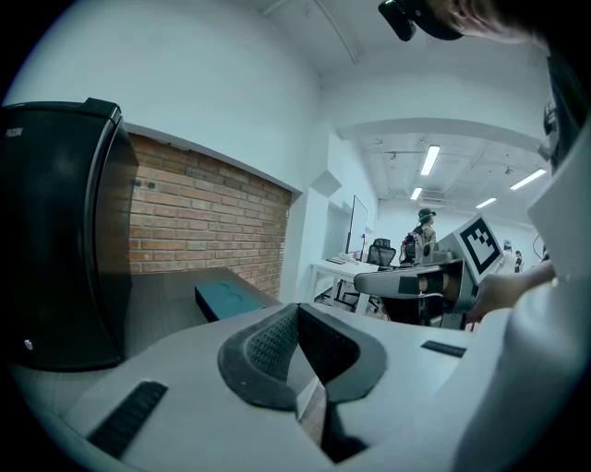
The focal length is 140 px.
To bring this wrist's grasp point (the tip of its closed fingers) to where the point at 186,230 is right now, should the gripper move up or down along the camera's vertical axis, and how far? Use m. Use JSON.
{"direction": "up", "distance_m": 0.076}

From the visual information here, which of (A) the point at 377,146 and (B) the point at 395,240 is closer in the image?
(A) the point at 377,146

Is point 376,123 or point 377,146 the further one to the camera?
point 377,146

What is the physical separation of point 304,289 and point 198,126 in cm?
148.7

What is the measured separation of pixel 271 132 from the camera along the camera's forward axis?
855 mm

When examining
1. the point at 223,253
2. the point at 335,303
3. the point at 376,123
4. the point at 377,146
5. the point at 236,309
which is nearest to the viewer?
the point at 236,309

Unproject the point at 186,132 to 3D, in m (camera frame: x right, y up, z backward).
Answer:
(-0.515, 0.483, -0.460)

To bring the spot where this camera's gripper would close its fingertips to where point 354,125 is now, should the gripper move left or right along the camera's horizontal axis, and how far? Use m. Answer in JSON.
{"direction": "right", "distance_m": 0.541}

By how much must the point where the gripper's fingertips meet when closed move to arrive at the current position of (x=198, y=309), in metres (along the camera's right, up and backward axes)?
(-0.357, -0.210, -0.287)

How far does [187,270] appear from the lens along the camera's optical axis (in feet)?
2.211

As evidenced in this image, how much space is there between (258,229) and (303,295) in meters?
0.809

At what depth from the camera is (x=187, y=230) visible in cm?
66.2

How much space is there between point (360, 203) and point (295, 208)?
151.6cm

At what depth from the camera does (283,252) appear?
1340mm

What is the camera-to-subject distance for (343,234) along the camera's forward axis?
7.845ft

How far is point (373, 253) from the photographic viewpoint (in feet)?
7.708

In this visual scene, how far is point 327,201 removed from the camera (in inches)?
59.41

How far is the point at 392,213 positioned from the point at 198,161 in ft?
17.076

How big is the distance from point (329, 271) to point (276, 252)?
1.720ft

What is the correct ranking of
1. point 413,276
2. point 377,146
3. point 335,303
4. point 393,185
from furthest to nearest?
point 393,185 > point 377,146 > point 335,303 > point 413,276

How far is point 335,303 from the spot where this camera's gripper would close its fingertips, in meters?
2.226

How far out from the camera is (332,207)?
1913 mm

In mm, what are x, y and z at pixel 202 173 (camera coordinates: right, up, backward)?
(-546, 356, -679)

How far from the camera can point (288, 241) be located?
4.309 feet

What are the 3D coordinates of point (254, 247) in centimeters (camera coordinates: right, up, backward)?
(-33.3, -9.8, -105.8)

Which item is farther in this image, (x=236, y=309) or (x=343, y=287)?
(x=343, y=287)

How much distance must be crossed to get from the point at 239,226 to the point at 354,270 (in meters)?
1.106
